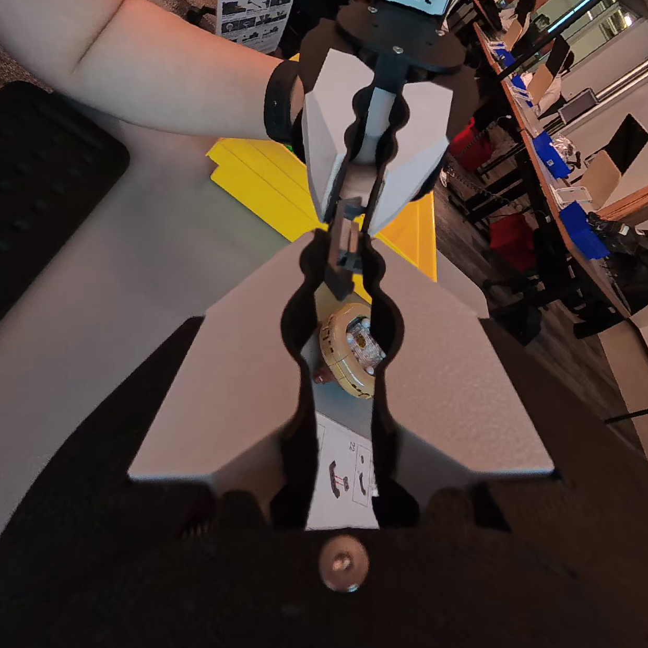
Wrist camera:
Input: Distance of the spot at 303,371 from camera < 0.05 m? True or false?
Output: false
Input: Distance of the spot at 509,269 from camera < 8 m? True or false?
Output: true
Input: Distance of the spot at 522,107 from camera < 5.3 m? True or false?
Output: true
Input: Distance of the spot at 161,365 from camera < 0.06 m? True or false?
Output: false
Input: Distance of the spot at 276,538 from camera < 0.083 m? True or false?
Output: true
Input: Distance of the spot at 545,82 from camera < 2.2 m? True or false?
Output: false
